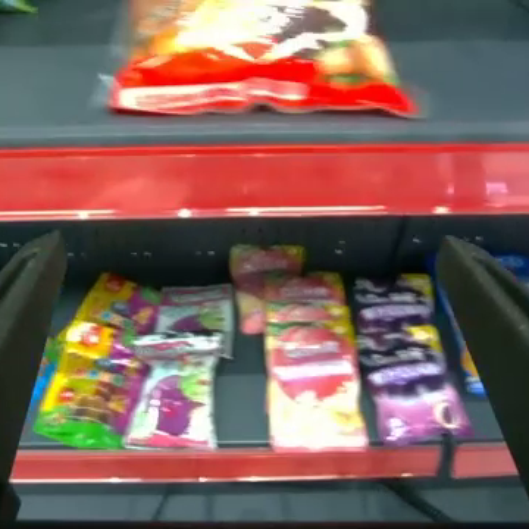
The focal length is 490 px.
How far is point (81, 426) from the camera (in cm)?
56.3
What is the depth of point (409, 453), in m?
0.574
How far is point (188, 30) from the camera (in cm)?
27.5
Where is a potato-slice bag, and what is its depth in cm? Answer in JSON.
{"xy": [256, 60], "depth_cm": 27.3}
